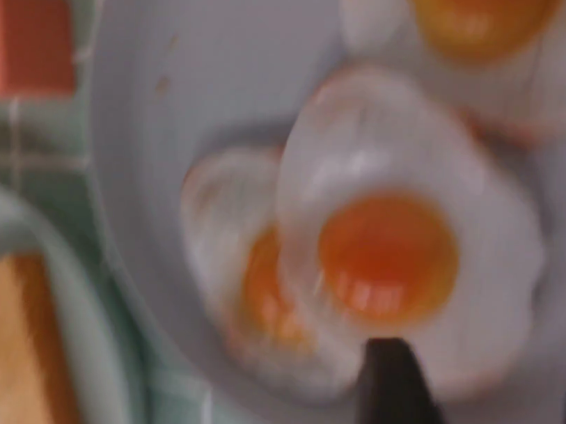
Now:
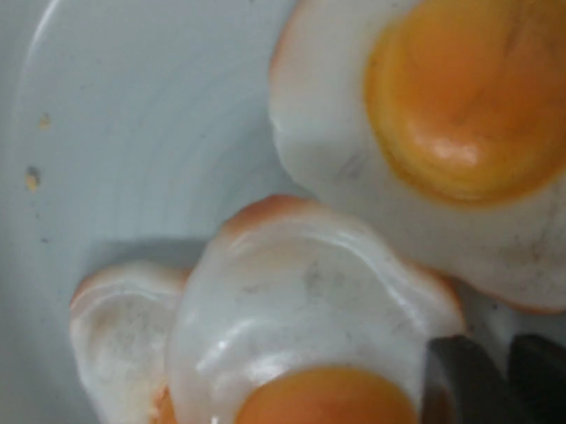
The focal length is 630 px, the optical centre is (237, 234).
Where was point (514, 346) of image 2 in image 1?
on the gripper
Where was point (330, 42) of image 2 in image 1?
out of view
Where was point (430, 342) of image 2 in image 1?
on the gripper
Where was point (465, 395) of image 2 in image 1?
on the gripper
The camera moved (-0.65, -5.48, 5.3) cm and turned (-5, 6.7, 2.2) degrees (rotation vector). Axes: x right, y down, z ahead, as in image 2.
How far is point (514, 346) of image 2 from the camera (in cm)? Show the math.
Same point in image 1: it moves with the camera, so can't triangulate
Depth ≈ 10.7 cm
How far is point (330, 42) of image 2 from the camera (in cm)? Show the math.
Same point in image 1: out of view, so can't triangulate
Depth ≈ 12.7 cm
